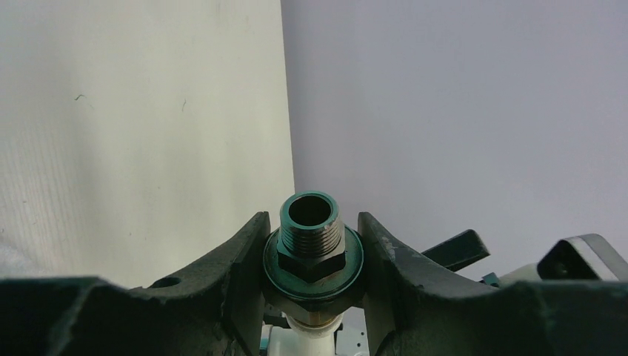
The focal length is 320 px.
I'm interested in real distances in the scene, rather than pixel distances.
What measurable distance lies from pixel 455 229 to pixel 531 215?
0.159m

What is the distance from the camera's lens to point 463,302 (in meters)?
0.045

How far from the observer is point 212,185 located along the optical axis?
460 mm

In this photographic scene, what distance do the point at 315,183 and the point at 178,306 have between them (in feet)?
2.491

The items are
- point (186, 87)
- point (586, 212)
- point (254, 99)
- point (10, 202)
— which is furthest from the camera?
point (586, 212)

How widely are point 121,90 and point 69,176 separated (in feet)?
0.327

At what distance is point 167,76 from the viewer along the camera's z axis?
376 mm

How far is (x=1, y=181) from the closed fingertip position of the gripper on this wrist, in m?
0.232

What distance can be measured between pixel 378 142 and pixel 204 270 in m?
0.698

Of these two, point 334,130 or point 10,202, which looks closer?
point 10,202

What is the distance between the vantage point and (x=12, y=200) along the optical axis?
22.7 centimetres

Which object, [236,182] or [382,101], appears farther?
[382,101]

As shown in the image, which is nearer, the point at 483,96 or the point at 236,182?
the point at 236,182

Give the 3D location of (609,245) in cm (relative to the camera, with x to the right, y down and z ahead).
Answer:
(17.2, 3.9, 18.7)

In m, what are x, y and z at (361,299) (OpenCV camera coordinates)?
(0.016, 0.045, 0.121)

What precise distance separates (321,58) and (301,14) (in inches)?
4.50

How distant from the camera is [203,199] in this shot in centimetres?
43.7

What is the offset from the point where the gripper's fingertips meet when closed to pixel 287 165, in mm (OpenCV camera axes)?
(-70, -51, 588)

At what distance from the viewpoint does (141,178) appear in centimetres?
33.8

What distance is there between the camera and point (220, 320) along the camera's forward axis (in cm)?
7.2

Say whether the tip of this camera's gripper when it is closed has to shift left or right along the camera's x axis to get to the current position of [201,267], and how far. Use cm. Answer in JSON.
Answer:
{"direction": "left", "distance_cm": 2.9}

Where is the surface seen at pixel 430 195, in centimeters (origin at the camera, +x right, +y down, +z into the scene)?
(25.8, 3.8, 73.9)

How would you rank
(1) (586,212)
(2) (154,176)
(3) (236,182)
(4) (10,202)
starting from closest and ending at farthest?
1. (4) (10,202)
2. (2) (154,176)
3. (3) (236,182)
4. (1) (586,212)

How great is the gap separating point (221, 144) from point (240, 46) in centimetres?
18.3

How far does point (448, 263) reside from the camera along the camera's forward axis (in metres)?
0.231

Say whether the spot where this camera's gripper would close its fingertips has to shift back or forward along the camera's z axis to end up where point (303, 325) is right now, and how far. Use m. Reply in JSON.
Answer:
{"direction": "back", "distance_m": 0.024}

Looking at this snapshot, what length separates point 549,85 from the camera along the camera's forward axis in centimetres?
64.0
